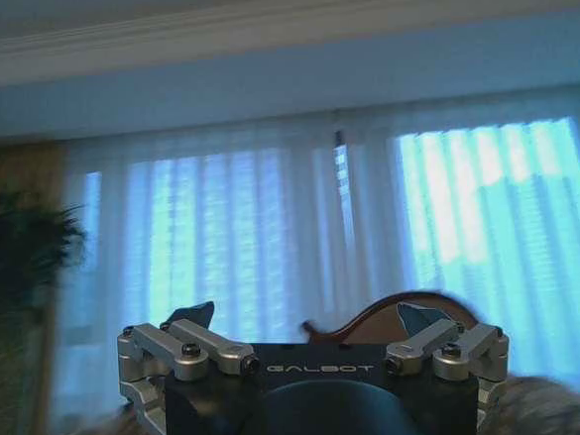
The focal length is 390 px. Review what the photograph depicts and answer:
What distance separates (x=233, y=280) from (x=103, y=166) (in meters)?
1.269

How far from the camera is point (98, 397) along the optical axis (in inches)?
92.52

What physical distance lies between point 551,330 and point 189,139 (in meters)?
2.483

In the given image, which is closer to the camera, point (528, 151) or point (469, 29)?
point (469, 29)

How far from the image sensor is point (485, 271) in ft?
7.308

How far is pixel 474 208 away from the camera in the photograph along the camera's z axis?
2.329 metres

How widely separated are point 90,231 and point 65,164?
510 millimetres

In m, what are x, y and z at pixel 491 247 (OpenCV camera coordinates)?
(1.172, 0.173, 2.252)

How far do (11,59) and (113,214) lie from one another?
106.5 cm

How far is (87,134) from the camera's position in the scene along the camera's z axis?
2.501 m

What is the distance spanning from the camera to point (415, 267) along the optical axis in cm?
230.8

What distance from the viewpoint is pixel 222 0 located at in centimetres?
176.4

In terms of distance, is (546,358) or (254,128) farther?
(254,128)

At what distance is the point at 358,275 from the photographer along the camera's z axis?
2335 mm

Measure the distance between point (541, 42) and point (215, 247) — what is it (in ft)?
6.710

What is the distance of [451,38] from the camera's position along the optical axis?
1755mm

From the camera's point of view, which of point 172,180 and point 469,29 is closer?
point 469,29

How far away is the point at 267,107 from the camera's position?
2296 mm

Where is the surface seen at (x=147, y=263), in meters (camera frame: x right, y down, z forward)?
(-0.926, 0.296, 2.508)

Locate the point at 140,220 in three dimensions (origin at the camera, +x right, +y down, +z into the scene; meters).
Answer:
(-1.001, 0.020, 2.588)

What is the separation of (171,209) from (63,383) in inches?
50.35
